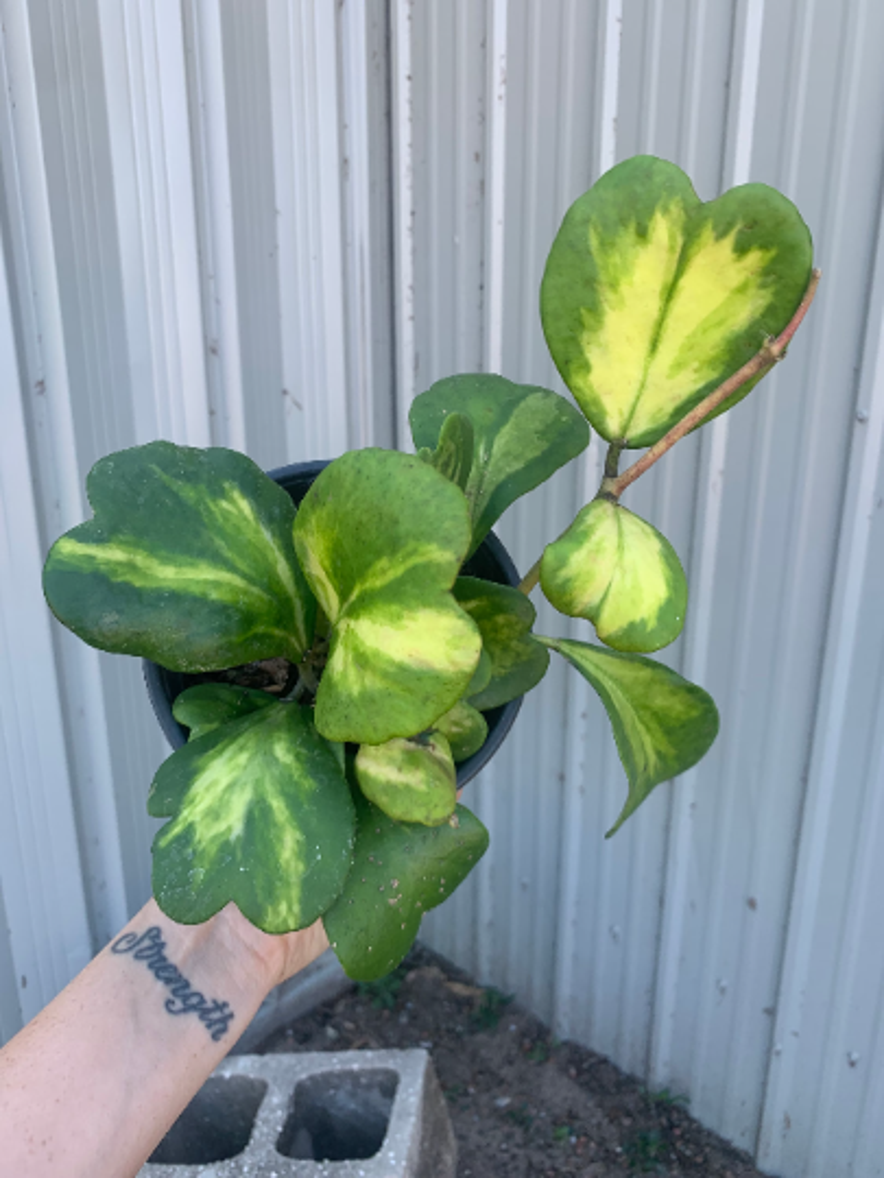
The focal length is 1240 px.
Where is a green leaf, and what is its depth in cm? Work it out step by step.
Position in the image: (666, 293)
Edge pixels: (572, 391), (767, 188)
Span in pixels = √((767 - 572)² + (391 - 188)²) = 281 px
Real span ≈ 8.6 cm
Distance from the camera = focal length · real span / span in pixels = 1240 · 8.6 / 281 = 38.0 cm
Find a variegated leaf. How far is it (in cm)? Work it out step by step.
Position in the image: (387, 594)
Edge pixels: (378, 450), (396, 736)
Span in pixels = √((396 - 378)² + (736 - 450)²) = 287 px
Real span ≈ 8.1 cm
Distance from the camera = focal length · real span / span in pixels = 1240 · 8.1 / 287 = 35.0 cm
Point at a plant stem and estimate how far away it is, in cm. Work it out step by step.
Position in the image: (717, 395)
Edge pixels: (529, 574), (819, 278)
Span in pixels = √((819 - 529)² + (574 - 278)²) = 414 px
Real span ≈ 11.9 cm
Distance from the camera = focal length · real span / span in pixels = 1240 · 11.9 / 414 = 35.6 cm
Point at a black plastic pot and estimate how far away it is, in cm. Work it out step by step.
Position in the image: (476, 563)
Edge pixels: (145, 659), (516, 581)
Span in pixels = √((516 - 145)² + (659 - 581)²) = 379 px
Real span ≈ 14.1 cm
Distance from the camera = focal length · real span / span in pixels = 1240 · 14.1 / 379 = 46.1 cm
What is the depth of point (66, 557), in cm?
37.4
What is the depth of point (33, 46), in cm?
65.4
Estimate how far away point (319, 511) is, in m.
0.372
